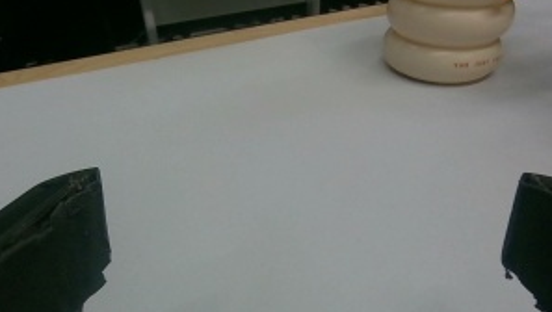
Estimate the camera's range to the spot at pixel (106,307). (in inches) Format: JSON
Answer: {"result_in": 7.1}
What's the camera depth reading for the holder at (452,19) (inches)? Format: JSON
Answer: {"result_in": 12.5}
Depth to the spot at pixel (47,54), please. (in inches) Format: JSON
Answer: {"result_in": 62.4}
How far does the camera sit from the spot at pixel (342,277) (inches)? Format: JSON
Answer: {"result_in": 7.6}
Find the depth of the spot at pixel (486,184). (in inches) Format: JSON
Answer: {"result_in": 9.7}
